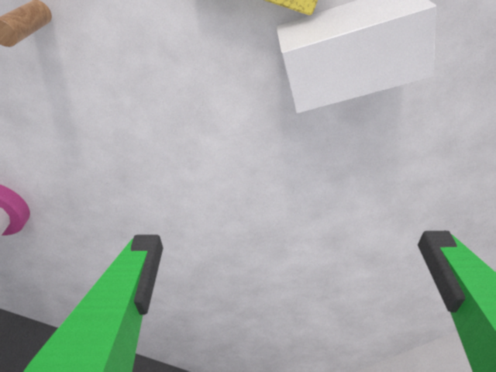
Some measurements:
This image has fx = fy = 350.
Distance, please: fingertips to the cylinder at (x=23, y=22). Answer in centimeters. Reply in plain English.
The gap between the jaw tips and the cylinder at (x=23, y=22) is about 31 centimeters.
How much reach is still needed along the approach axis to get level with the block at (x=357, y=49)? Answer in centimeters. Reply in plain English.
In the gripper's forward direction, the gap from the tips to the block at (x=357, y=49) measures 21 centimeters.
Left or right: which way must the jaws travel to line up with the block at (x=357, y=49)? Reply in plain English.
The block at (x=357, y=49) is positioned to the gripper's right.
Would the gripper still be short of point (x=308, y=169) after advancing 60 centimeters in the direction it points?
no
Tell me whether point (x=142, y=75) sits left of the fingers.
yes
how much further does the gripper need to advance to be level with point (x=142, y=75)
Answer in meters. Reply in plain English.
The forward distance from the fingertips along the gripper's axis to point (x=142, y=75) is 0.28 meters.
